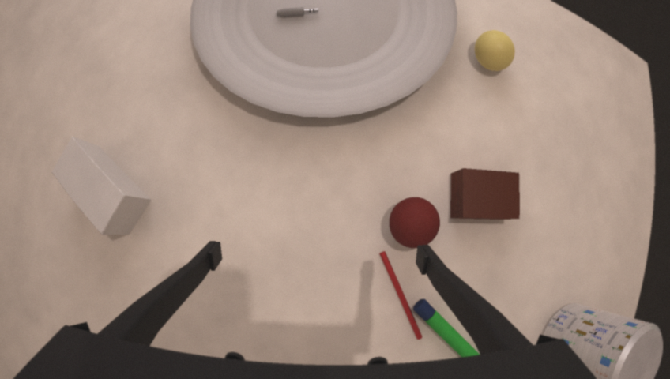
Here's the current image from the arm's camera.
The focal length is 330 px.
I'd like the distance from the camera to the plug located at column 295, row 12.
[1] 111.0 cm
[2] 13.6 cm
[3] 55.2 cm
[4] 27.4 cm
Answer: 4
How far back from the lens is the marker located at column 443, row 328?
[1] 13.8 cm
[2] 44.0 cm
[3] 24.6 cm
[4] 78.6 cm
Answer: 3
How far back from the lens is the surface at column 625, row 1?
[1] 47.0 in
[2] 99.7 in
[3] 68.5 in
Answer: 1
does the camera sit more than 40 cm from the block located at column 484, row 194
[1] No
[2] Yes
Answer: 1
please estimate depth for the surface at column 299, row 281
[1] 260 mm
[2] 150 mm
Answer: 1
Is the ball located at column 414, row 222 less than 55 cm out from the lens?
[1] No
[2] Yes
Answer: 2
